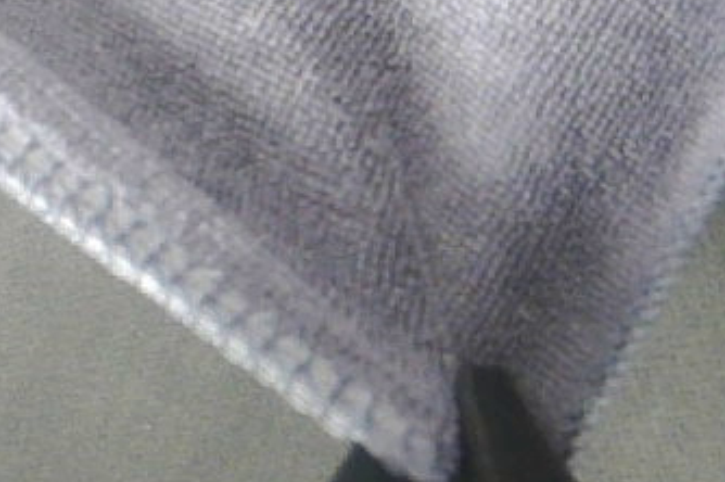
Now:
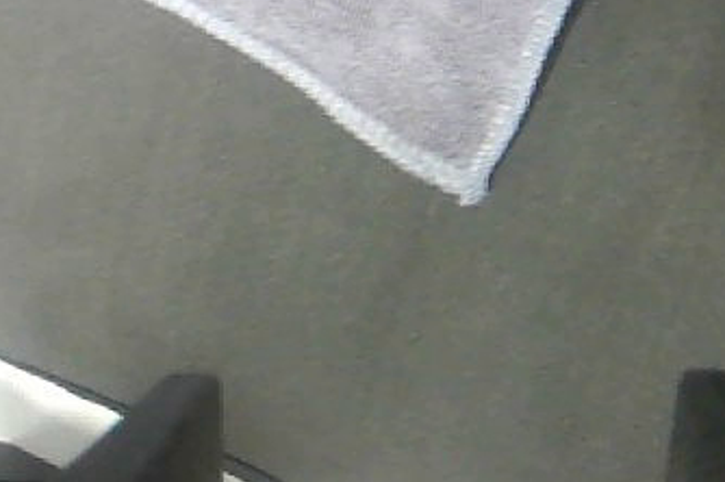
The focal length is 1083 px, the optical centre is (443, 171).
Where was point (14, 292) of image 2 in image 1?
out of view
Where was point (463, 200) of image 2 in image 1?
[290, 413]
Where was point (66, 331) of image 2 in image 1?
out of view
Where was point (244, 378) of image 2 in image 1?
out of view
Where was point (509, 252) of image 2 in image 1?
[335, 475]
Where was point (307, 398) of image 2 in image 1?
out of view
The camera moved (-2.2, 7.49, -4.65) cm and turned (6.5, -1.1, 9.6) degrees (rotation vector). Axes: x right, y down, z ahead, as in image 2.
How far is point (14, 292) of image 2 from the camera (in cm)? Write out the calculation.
In image 1: out of view, so can't triangulate
Depth by eye ≈ 34.1 cm
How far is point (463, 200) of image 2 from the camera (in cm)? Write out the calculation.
In image 1: (290, 413)
Lens distortion: small
Without the rotation = (290, 413) rotated by (-6.5, 1.1, -9.6) degrees = (361, 566)
Disparity in y = 566 - 200 = 366 px
Pixels from centre = 566 - 171 = 395 px
Depth = (focal length × move down - pixels from centre × move ahead) / disparity = (1083 × 7.49 - 395 × (-4.65)) / 366 = (8111.67 - (-1836.75)) / 366 = 9948.42 / 366 = 27.2 cm
